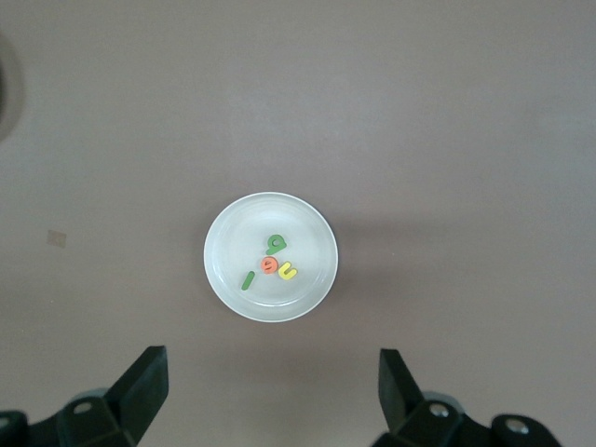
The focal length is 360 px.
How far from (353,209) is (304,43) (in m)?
0.247

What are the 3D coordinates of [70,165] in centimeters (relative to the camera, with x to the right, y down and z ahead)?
(-35.1, -9.1, 54.5)

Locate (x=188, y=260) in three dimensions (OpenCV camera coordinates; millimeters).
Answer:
(-175, 55, 562)

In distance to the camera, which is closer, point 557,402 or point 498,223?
point 498,223

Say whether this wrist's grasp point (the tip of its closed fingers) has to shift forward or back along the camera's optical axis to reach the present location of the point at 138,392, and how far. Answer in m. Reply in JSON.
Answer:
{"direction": "back", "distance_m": 0.042}

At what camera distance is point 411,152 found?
20.62 inches

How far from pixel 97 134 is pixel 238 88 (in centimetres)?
22.5

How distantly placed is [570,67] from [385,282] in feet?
1.309

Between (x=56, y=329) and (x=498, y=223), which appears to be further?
(x=56, y=329)

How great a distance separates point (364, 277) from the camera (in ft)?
1.822

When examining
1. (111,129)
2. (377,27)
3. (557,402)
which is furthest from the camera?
(557,402)

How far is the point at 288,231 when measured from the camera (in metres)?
0.545

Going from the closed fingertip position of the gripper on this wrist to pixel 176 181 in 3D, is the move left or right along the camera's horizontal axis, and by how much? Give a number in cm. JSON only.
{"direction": "left", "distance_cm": 17.6}

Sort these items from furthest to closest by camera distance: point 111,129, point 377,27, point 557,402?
point 557,402 → point 111,129 → point 377,27

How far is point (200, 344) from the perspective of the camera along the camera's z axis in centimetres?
58.4

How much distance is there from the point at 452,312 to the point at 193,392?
0.441m

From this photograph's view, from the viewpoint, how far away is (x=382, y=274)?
0.553m

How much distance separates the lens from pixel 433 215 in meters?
0.537

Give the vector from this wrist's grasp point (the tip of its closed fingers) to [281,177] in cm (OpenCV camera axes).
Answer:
(-1.7, -13.0, 37.3)

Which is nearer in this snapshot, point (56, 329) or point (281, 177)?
point (281, 177)

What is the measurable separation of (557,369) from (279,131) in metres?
0.570

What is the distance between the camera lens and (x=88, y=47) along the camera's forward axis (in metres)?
0.517

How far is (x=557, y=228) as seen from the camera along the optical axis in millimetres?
533

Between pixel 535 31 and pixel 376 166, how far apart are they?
0.282 meters

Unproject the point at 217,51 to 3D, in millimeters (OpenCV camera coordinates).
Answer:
(-118, -247, 511)

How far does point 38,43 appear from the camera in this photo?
0.519 meters

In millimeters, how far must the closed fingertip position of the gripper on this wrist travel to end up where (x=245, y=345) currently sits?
446
